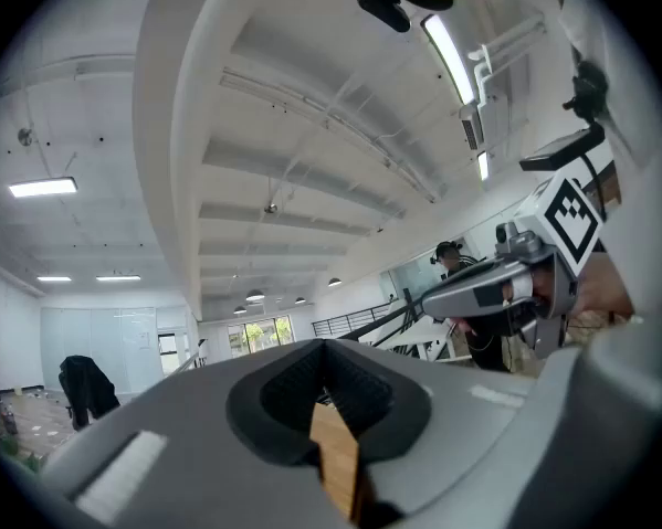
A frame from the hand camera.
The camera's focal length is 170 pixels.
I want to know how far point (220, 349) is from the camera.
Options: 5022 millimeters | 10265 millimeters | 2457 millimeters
5022 millimeters
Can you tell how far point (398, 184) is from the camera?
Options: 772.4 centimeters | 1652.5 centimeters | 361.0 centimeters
361.0 centimeters
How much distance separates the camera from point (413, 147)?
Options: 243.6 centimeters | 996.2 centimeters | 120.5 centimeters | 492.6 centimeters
243.6 centimeters
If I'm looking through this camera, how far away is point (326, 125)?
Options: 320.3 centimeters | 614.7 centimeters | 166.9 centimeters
166.9 centimeters
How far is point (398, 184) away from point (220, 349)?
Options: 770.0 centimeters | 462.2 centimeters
770.0 centimeters
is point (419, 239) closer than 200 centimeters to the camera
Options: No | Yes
No
